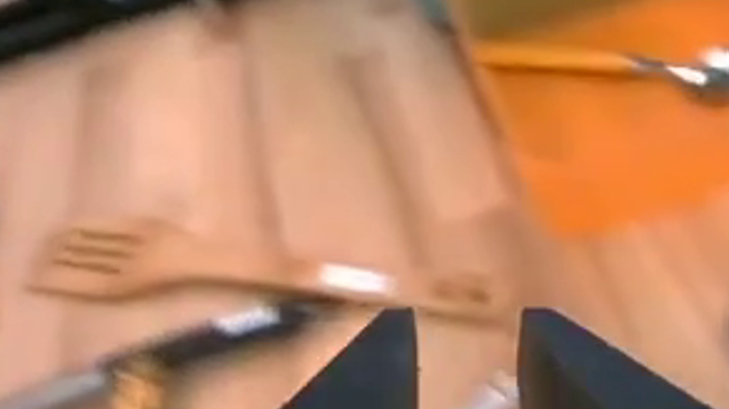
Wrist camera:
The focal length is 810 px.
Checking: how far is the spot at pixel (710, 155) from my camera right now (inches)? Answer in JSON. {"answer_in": 16.6}
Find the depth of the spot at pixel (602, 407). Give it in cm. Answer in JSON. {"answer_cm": 7.6}
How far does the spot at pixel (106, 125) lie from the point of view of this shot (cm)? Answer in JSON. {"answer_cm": 60.0}
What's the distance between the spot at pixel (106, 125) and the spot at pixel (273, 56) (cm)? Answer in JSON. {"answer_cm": 13.2}
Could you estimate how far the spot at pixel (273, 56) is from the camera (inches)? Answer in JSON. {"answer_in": 23.7}
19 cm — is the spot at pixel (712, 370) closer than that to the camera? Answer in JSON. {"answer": false}
